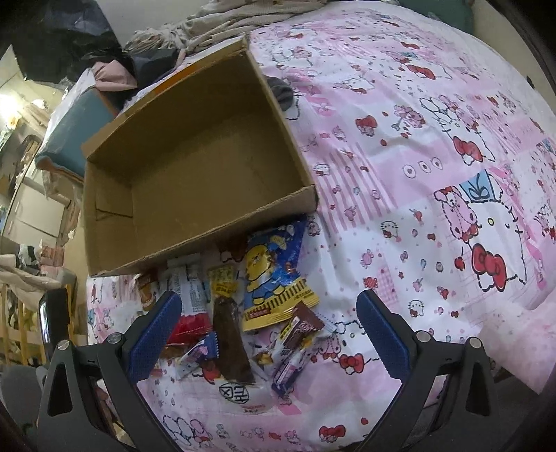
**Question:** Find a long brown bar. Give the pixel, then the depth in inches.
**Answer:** [229, 341], 8 inches

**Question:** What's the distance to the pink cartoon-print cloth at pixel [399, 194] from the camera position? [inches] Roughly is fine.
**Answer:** 8

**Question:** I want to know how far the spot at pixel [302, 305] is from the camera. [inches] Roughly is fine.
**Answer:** 7

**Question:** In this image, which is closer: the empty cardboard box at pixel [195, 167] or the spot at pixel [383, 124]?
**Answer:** spot at pixel [383, 124]

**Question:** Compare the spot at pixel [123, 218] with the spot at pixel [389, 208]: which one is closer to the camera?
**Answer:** spot at pixel [389, 208]

